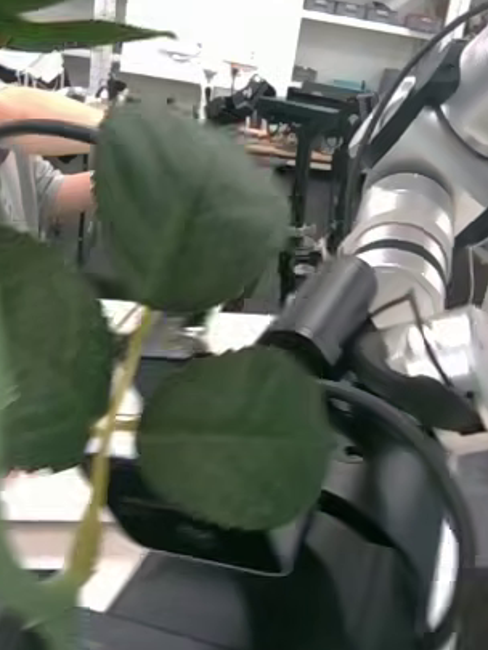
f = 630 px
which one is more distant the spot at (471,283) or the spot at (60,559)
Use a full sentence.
Depth comparison of the spot at (471,283) and the spot at (60,559): the farther is the spot at (471,283).

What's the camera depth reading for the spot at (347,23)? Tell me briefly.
The depth of the spot at (347,23) is 15.3 ft.

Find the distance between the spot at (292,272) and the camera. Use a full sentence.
The distance between the lens and the spot at (292,272) is 4.2 ft.

